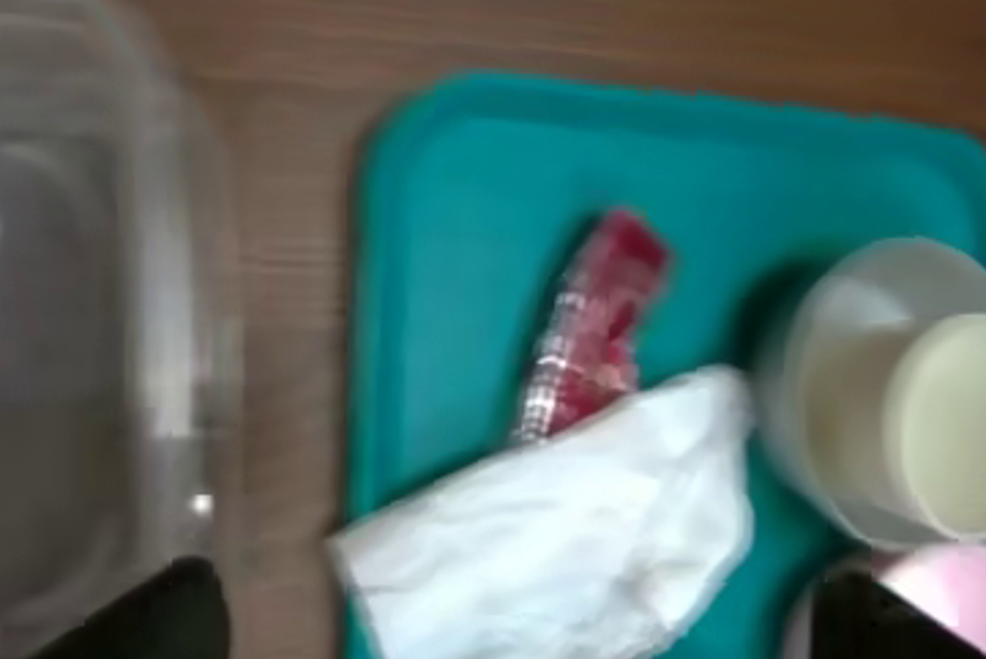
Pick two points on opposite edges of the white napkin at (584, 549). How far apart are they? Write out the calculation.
Actual span ≈ 15.2 cm
Endpoints: (380, 652), (744, 470)
Apparent span = √((744 − 380)² + (652 − 470)²) = 407 px
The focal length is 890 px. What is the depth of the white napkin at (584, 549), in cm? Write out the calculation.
Depth = focal length × actual span ÷ apparent span = 890 × 15.2 ÷ 407 = 33.2 cm
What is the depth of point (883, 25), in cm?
40.7
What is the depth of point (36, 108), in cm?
27.6
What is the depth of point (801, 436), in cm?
32.2
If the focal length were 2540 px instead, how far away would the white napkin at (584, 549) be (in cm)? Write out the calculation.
Depth = focal length × actual span ÷ apparent span = 2540 × 15.2 ÷ 407 = 94.9 cm
